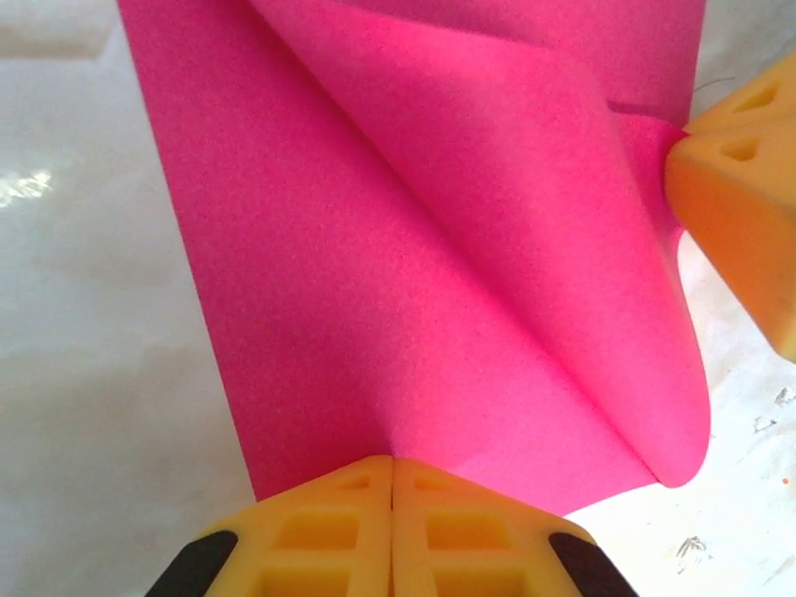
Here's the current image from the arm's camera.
Determine the left-right offset of the pink paper at (427, 223) from the fingertips. Answer in centimetres.
Answer: Right by 0.5 centimeters.
Is the pink paper at (427, 223) still farther away than 2 centimeters along the line the tool tip is pointing? Return a boolean.
Answer: False
Up or down in my own frame, to aim at the pink paper at (427, 223)?
Answer: Up.
